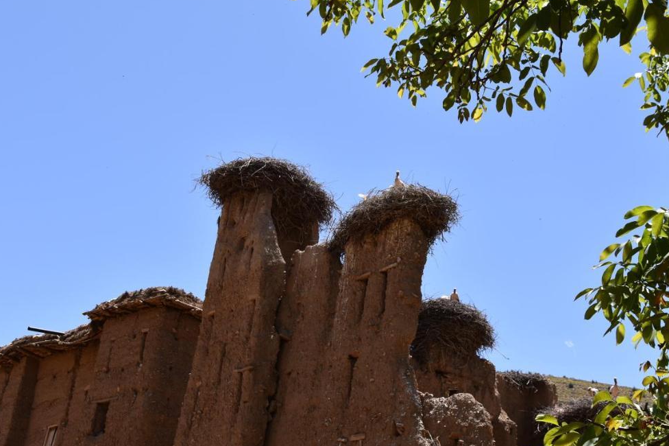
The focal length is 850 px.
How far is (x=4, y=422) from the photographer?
743 inches

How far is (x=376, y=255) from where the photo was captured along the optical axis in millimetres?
11735

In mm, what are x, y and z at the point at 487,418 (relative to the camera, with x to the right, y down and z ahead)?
(1887, 2411, 10480)

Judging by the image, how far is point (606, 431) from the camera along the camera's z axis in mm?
4246

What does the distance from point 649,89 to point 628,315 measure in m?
4.63

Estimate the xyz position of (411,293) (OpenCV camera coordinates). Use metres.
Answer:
(1.01, 0.92, 11.13)

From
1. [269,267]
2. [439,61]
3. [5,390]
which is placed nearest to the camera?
[439,61]

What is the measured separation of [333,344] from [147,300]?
16.9 feet

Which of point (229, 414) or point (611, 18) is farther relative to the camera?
point (229, 414)

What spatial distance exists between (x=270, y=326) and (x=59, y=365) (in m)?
7.95

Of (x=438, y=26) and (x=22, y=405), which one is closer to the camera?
(x=438, y=26)

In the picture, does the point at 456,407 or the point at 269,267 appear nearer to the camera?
the point at 456,407

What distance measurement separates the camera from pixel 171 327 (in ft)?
51.0

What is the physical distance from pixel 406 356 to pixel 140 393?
19.9 ft

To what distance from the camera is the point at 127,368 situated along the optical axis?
15495 millimetres

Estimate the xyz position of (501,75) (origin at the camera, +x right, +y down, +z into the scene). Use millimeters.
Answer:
(1167, -1033, 5963)

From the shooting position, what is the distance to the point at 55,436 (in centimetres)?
1733

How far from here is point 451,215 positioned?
38.4 feet

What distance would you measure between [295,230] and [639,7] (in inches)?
434

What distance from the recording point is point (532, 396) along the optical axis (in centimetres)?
1837

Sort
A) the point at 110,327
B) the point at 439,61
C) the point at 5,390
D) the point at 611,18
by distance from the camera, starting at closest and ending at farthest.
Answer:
1. the point at 611,18
2. the point at 439,61
3. the point at 110,327
4. the point at 5,390

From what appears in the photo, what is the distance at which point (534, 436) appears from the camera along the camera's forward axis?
17791mm

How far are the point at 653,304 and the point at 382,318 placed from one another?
6.80 m
